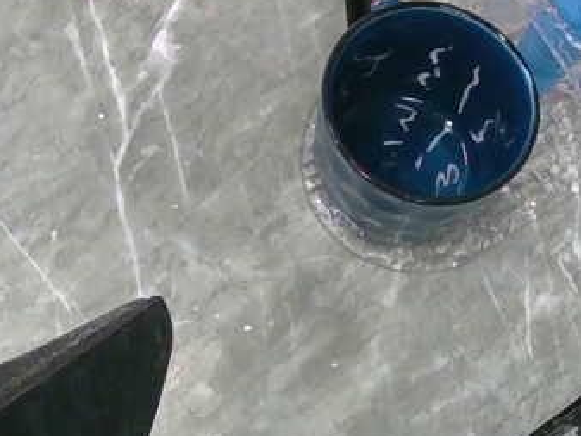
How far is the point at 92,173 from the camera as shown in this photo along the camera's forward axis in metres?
0.374

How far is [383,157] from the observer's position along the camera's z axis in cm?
36.8

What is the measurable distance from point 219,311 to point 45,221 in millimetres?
91

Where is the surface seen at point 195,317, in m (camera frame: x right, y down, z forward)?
(-0.043, 0.047, 0.358)

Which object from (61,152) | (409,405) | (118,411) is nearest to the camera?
(118,411)

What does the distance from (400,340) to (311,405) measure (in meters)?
0.053

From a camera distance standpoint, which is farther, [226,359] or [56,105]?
[56,105]

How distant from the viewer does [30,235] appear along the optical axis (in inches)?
14.40

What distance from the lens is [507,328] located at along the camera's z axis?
0.362m

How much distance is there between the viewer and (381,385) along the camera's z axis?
1.158 feet

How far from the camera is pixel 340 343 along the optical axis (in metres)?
0.357

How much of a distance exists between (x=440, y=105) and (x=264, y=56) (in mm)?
96

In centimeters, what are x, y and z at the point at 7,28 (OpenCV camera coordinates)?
(-13.6, -9.3, 39.2)

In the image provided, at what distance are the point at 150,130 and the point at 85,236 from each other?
0.198ft

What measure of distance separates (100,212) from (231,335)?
0.278 ft

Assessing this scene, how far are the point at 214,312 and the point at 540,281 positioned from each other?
0.163 m

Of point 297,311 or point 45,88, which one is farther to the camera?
point 45,88

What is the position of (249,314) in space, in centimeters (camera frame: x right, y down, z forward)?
(-1.8, 4.6, 36.0)

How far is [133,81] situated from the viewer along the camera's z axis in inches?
15.25

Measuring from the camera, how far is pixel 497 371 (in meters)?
0.356

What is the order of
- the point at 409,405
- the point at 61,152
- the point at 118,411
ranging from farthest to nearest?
the point at 61,152, the point at 409,405, the point at 118,411

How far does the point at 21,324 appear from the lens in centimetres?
35.6

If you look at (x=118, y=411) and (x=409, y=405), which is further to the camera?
(x=409, y=405)
